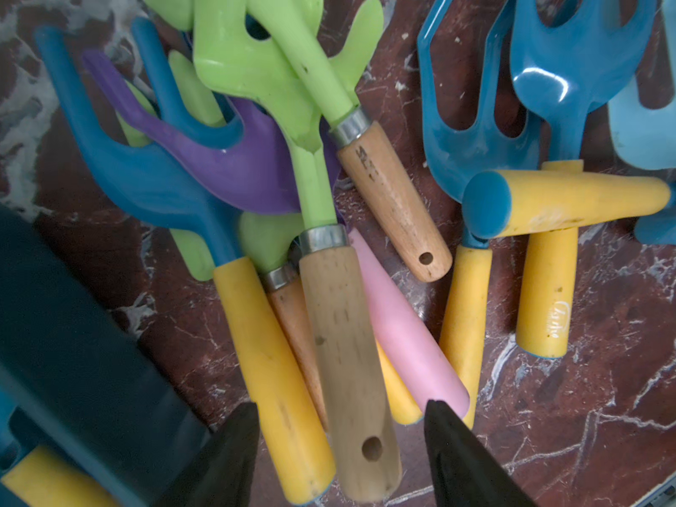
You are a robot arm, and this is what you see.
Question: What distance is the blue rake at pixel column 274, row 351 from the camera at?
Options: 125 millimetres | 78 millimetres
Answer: 125 millimetres

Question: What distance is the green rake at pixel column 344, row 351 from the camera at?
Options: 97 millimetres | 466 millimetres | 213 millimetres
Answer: 97 millimetres

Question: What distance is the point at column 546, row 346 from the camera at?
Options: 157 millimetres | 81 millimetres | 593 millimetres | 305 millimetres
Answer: 157 millimetres

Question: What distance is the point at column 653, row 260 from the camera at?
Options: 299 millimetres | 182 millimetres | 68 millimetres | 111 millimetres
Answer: 182 millimetres

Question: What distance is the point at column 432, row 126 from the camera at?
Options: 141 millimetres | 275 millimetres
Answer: 141 millimetres

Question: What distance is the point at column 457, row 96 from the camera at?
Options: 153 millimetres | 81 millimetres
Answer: 153 millimetres

